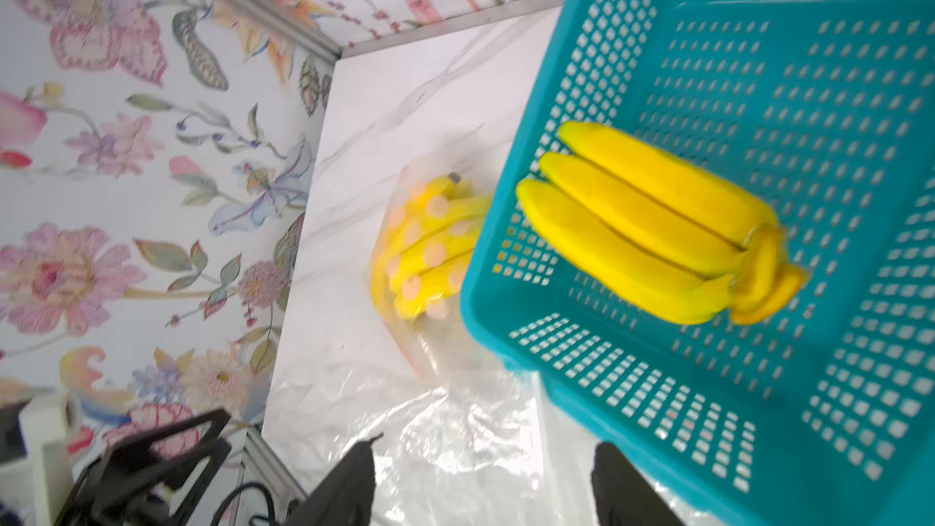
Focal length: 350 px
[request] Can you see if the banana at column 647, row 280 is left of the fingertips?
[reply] No.
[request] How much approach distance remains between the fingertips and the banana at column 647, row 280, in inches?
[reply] Approximately 5.8 in.
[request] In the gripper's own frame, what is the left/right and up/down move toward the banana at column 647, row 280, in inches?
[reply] It's 4.4 in right and 0.9 in down.
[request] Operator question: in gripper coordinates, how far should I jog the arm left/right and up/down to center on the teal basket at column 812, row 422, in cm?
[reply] Shift 20.8 cm right and 9.1 cm down.
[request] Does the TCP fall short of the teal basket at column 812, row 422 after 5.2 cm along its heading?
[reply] Yes.
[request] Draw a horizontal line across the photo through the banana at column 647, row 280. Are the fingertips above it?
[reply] No.
